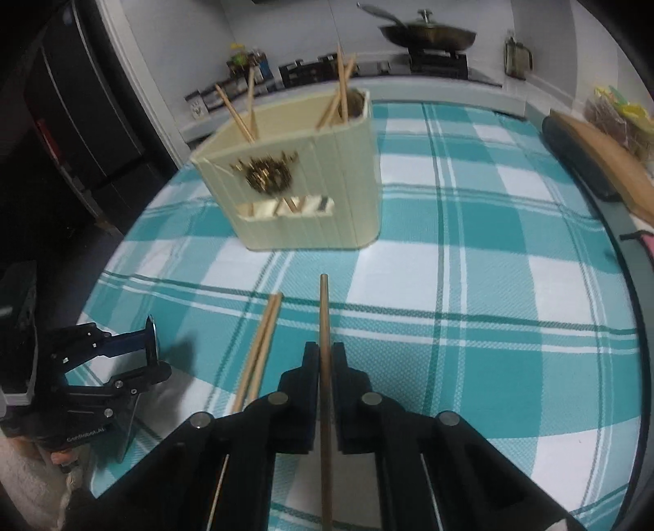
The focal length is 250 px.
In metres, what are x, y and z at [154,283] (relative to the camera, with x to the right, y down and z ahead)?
(-0.238, 0.001, 0.297)

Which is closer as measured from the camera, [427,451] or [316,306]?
[427,451]

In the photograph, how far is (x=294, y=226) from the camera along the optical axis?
0.23 meters

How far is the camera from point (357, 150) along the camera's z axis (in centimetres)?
16.1

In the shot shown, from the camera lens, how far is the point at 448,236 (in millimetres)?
229

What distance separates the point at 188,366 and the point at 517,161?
52.4cm

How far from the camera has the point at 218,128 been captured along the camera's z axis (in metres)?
0.62

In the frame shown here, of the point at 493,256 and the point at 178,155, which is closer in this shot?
the point at 493,256

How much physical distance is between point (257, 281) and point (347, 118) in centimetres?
19.4

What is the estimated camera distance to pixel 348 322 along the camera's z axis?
0.20 m

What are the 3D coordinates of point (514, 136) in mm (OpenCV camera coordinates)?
(375, -286, 319)

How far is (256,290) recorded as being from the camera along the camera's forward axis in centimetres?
24.6

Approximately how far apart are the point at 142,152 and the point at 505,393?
3.708 ft

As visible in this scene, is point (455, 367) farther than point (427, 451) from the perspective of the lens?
Yes

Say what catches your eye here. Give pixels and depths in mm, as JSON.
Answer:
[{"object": "cream ribbed utensil holder", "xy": [294, 179], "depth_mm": 185}]

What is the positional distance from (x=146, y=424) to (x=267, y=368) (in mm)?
159

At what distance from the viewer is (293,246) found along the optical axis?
260 mm

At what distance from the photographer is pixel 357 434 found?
0.07 metres
